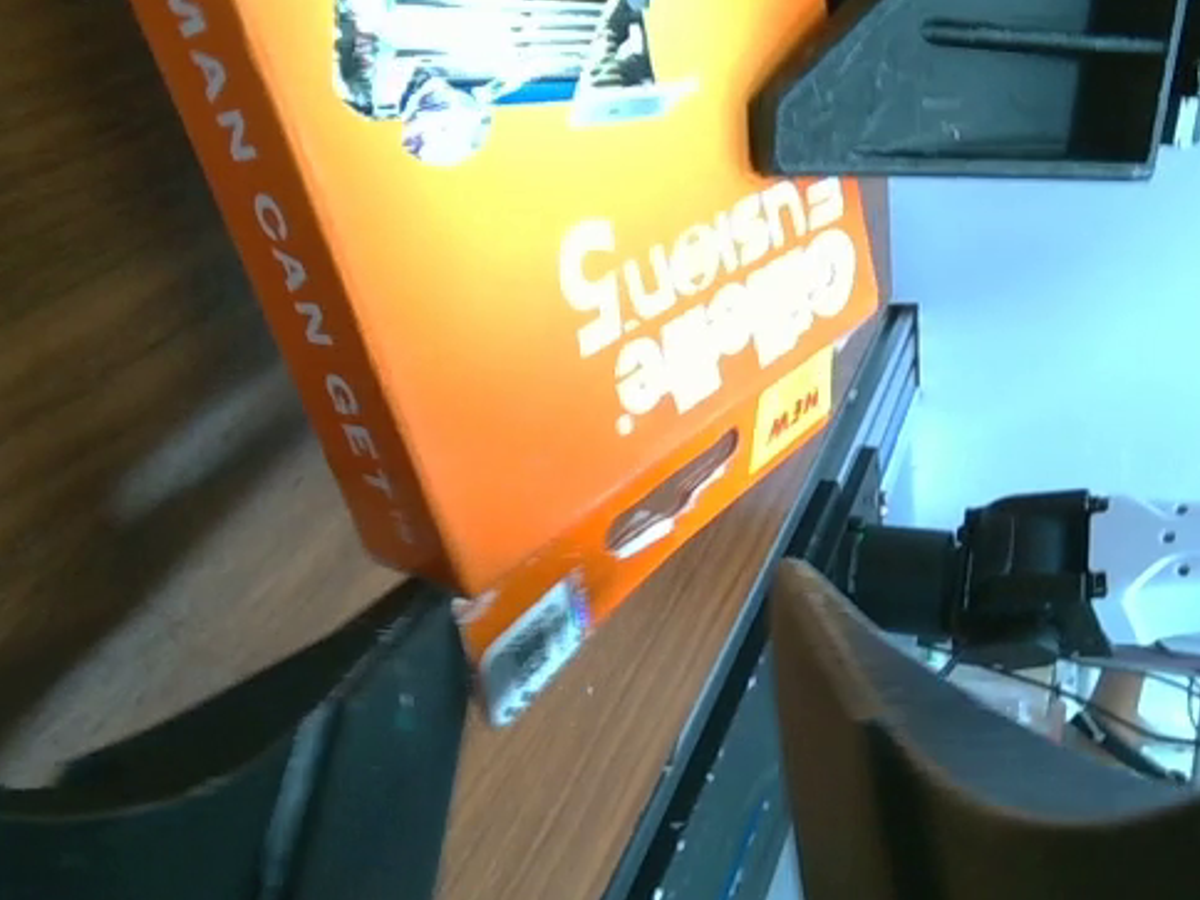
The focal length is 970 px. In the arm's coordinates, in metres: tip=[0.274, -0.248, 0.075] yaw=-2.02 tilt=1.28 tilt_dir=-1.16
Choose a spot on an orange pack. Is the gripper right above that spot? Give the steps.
Orange pack: pixel (464, 48)
Where the gripper would land: (603, 574)
Error right in the image ≈ -0.039 m
Error up in the image ≈ 0.068 m
Image right, in the arm's axes = (cos(yaw), sin(yaw)) = (cos(-2.02), sin(-2.02)) = (-0.434, -0.901)
Image up, in the arm's axes = (-sin(yaw), cos(yaw)) = (0.901, -0.434)
Move = error right × image right + error up × image up = -0.039 × (-0.434, -0.901) + 0.068 × (0.901, -0.434) = (0.078, 0.006) m
New position = tip + move = (0.274, -0.248) + (0.078, 0.006) = (0.352, -0.242) m
Distance to move = √(0.078² + 0.006²) = 0.078 m
Lined up (within 0.02 m)? 0.078 ≥ 0.02, so no
